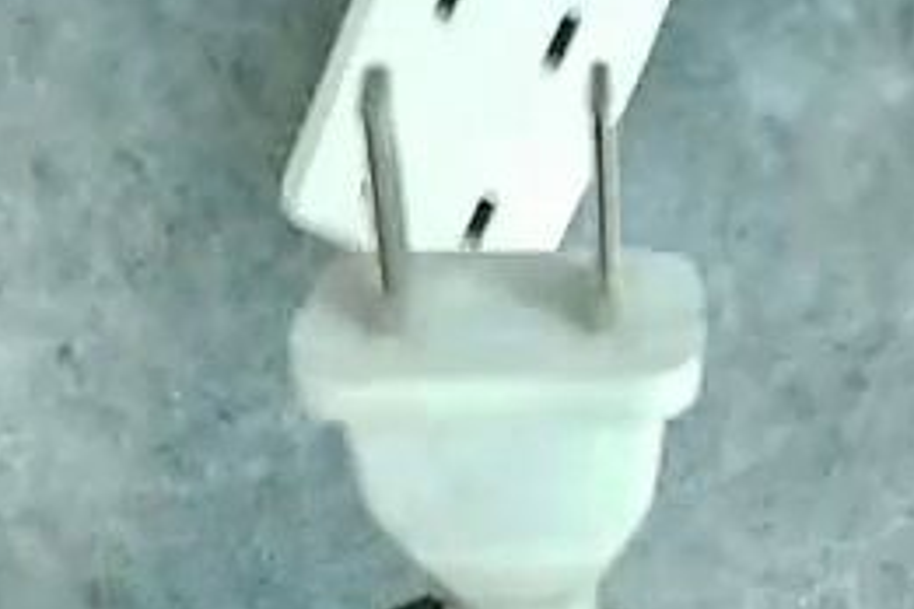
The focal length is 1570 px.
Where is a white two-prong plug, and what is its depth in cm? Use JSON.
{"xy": [506, 390], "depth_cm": 10.8}
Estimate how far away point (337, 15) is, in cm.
17.7
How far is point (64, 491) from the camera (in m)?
0.211
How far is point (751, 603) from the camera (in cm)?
21.4
